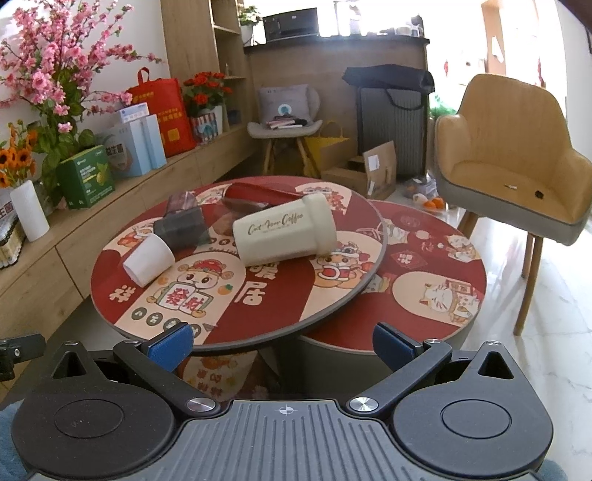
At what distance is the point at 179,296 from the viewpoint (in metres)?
0.354

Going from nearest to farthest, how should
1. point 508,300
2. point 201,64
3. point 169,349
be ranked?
point 169,349, point 508,300, point 201,64

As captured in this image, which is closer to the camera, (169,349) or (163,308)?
(169,349)

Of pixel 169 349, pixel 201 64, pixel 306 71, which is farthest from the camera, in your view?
pixel 306 71

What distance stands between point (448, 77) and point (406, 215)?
3.649 meters

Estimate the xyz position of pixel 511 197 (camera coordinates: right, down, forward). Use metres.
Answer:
(0.584, -0.157, 0.525)

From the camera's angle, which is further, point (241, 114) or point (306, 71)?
point (241, 114)

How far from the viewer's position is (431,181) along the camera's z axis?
153.8 centimetres

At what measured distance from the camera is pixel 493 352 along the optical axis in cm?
6.9

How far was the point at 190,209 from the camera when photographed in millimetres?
428

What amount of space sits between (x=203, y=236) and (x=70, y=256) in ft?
1.931

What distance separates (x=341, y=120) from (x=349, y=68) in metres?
0.424

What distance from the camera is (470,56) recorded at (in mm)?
2261

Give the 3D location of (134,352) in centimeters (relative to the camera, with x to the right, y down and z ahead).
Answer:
(-5.0, 3.1, 7.7)

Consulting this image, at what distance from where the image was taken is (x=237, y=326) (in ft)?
1.001

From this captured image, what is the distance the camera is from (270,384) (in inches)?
26.19

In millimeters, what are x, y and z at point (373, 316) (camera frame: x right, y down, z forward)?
(121, 82, 365)

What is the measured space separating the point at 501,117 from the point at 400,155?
93.1 centimetres

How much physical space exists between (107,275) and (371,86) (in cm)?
167.0

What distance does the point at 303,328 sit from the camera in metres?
0.305

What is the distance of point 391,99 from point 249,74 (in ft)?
3.476

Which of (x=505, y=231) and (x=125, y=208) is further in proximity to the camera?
(x=505, y=231)

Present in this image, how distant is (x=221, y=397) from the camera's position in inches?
25.34
